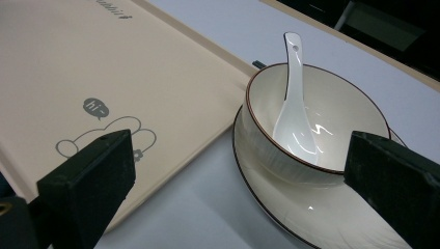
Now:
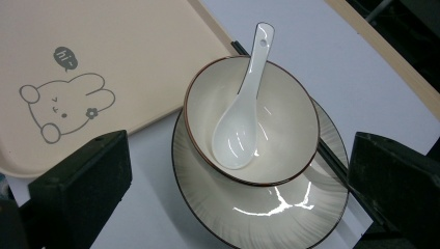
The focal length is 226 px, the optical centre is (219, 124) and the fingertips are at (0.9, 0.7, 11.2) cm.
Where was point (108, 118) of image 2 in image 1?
[154, 157]
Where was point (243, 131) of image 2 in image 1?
[300, 133]
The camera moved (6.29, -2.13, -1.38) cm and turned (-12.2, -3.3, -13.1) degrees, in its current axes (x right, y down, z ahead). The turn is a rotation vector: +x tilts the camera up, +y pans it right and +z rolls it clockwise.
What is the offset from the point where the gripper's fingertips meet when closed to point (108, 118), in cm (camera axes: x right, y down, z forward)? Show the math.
Same point in image 1: (154, 157)
Lens distortion: small
Corrected for the turn = (154, 157) rotated by (12.2, 3.3, 13.1) degrees = (168, 95)
Parallax in x = 168 - 108 = 60 px
Pixels from centre = 168 - 219 = -51 px
Depth = (focal length · move right - pixels from centre · move ahead) / parallax = (226 · 6.29 - (-51) · (-1.38)) / 60 = (1421.54 - 70.38) / 60 = 1351.16 / 60 = 22.5 cm
Right of the camera = (x - centre x) · depth / focal length = (108 - 219) · 22.5 / 226 = -11.1 cm
Down from the camera = (y - centre y) · depth / focal length = (118 - 124) · 22.5 / 226 = -0.6 cm
From the fingertips = (right, down, depth) - fingertips = (-11.1, -0.6, 22.5) - (0.9, 0.7, 11.2) = (-12.0, -1.3, 11.3) cm
Between the fingers? no
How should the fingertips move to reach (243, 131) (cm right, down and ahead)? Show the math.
Same point in image 1: (300, 133)
Lens distortion: small
Corrected for the turn = (300, 133) rotated by (12.2, 3.3, 13.1) degrees = (317, 105)
Parallax in x = 317 - 243 = 74 px
Pixels from centre = 317 - 219 = 98 px
Depth = (focal length · move right - pixels from centre · move ahead) / parallax = (226 · 6.29 - 98 · (-1.38)) / 74 = (1421.54 - (-135.24)) / 74 = 1556.78 / 74 = 21.0 cm
Right of the camera = (x - centre x) · depth / focal length = (243 - 219) · 21.0 / 226 = 2.2 cm
Down from the camera = (y - centre y) · depth / focal length = (131 - 124) · 21.0 / 226 = 0.7 cm
From the fingertips = (right, down, depth) - fingertips = (2.2, 0.7, 21.0) - (0.9, 0.7, 11.2) = (1.3, 0.0, 9.8) cm
Between the fingers? no
